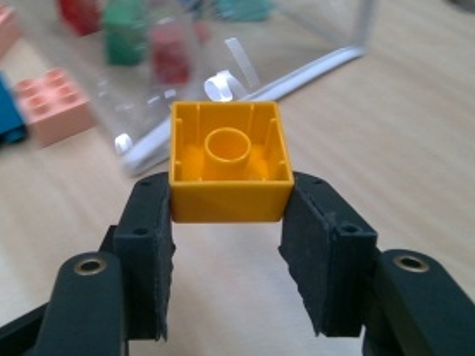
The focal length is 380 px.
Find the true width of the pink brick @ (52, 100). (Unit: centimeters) 3.2 cm
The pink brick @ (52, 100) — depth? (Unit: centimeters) 19.4 cm
